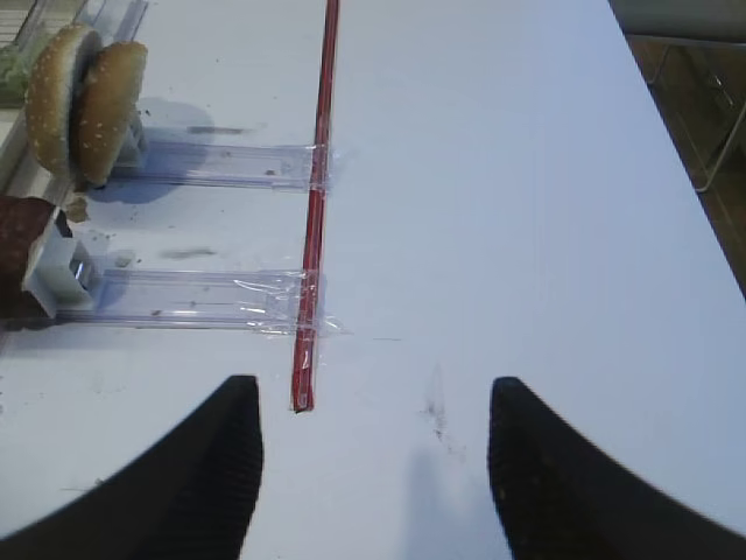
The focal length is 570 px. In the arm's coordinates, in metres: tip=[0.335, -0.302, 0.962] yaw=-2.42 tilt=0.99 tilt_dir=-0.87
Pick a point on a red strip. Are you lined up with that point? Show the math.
Red strip: at (314, 233)
Spot straight below the gripper: (359, 550)
Offset right in the image ~ -0.032 m
Offset up in the image ~ 0.181 m
Image right, in the arm's axes = (cos(yaw), sin(yaw)) = (cos(-2.42), sin(-2.42)) = (-0.751, -0.661)
Image up, in the arm's axes = (-sin(yaw), cos(yaw)) = (0.661, -0.751)
Move = offset right * image right + offset up * image up = -0.032 * (-0.751, -0.661) + 0.181 * (0.661, -0.751) = (0.144, -0.115) m
Target = tip + move = (0.335, -0.302) + (0.144, -0.115) = (0.479, -0.417) m
Length of the move = sqrt(0.144**2 + (-0.115)**2) = 0.184 m
Lined up (within 0.02 m)? 0.184 >= 0.02, so no
